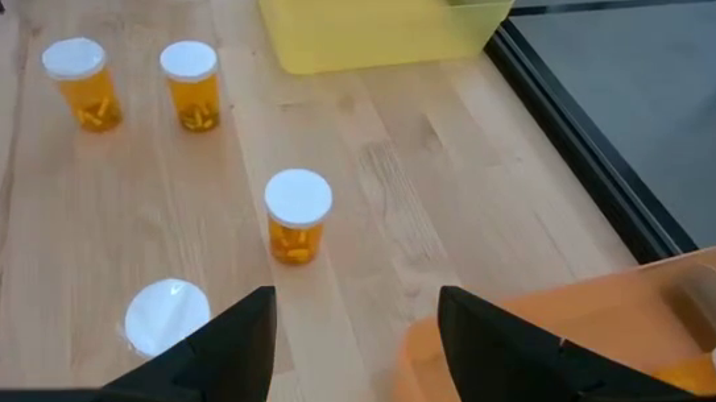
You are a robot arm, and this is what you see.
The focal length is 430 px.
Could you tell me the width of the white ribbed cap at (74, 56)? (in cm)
~4.7 cm
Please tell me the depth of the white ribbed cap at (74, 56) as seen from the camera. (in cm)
~33.4 cm
